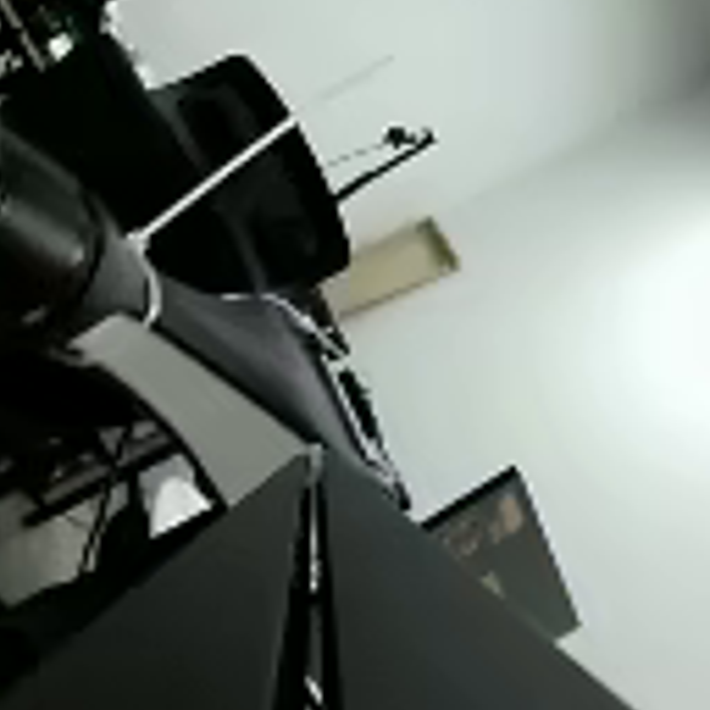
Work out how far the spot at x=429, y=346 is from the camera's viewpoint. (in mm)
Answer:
4611
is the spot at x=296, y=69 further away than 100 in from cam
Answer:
Yes
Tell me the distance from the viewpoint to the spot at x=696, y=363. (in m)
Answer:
4.11
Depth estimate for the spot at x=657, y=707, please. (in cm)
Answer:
330
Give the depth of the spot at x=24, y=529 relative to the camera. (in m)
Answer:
3.29
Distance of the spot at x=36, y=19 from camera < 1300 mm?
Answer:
No
